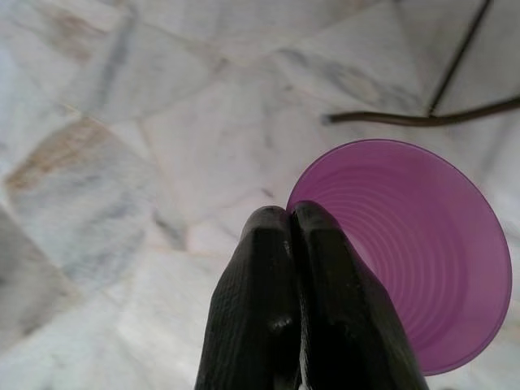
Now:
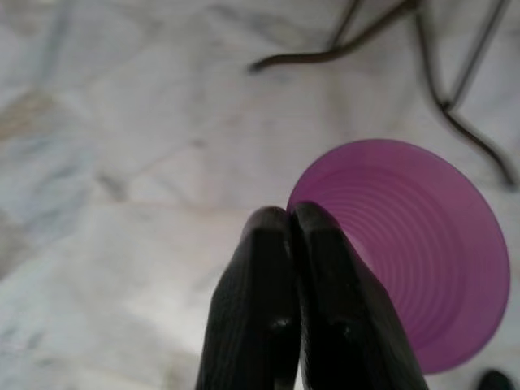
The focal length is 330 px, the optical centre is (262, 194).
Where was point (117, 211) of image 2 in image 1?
[174, 260]
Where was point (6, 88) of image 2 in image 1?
[54, 116]
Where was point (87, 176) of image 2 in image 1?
[141, 219]
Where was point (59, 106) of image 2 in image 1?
[112, 139]
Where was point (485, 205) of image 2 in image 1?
moved
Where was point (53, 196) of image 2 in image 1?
[101, 238]
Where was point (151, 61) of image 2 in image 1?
[216, 100]
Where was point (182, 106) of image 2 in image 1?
[249, 150]
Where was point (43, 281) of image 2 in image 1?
[85, 333]
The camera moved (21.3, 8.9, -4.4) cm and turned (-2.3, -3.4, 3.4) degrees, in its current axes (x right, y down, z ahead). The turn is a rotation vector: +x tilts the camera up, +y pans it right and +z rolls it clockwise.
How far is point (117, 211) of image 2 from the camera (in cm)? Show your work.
In image 1: (174, 260)
Lens distortion: small
Without the rotation = (174, 260) rotated by (2.3, 3.4, -3.4) degrees = (199, 250)
Parallax in x = 199 - 117 = 82 px
Pixels from centre = 199 - 262 = -63 px
Depth = (focal length * move right - pixels from centre * move ahead) / parallax = (330 * 21.3 - (-63) * (-4.4)) / 82 = (7029 - 277.2) / 82 = 6751.8 / 82 = 82.3 cm
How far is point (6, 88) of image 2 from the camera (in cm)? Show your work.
In image 1: (54, 116)
Lens distortion: small
Without the rotation = (54, 116) rotated by (2.3, 3.4, -3.4) degrees = (74, 117)
Parallax in x = 74 - 6 = 68 px
Pixels from centre = 74 - 262 = -188 px
Depth = (focal length * move right - pixels from centre * move ahead) / parallax = (330 * 21.3 - (-188) * (-4.4)) / 68 = (7029 - 827.2) / 68 = 6201.8 / 68 = 91.2 cm
